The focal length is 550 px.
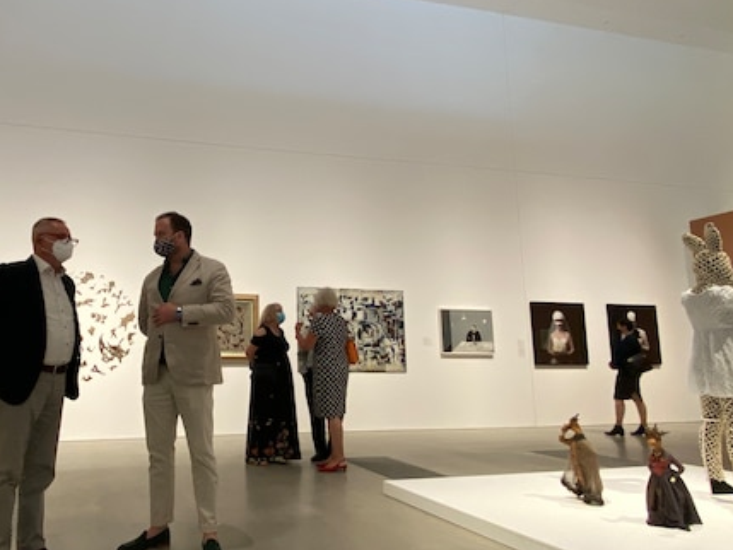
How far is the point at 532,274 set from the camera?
31.0ft

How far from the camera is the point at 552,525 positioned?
313 cm

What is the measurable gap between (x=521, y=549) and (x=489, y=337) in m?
6.01

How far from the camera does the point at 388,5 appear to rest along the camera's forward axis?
9.47 metres

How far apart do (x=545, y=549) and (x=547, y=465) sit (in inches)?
112

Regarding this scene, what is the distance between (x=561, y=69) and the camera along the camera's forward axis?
35.2 ft

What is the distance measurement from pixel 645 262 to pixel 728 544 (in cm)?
812

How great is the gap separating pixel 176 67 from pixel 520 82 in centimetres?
582

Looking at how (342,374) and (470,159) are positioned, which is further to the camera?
(470,159)

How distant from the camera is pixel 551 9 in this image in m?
10.4

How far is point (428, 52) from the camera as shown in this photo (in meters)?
9.62

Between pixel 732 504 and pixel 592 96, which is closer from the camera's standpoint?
pixel 732 504

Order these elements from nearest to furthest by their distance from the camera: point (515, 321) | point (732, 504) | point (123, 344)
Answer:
point (732, 504), point (123, 344), point (515, 321)

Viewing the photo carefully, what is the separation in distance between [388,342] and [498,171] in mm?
3476

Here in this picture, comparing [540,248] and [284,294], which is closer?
[284,294]

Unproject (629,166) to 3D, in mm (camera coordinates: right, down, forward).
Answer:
(4232, -1828, 10787)

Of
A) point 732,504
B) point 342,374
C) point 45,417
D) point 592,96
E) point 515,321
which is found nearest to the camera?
point 45,417

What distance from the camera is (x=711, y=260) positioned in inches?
169

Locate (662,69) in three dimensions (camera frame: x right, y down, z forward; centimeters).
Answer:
(507, -371, 1167)

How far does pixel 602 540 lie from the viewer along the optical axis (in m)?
2.90

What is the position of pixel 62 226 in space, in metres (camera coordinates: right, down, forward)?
(-1.43, -0.23, 2.35)

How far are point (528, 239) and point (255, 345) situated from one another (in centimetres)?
557

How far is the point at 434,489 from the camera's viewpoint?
389 centimetres
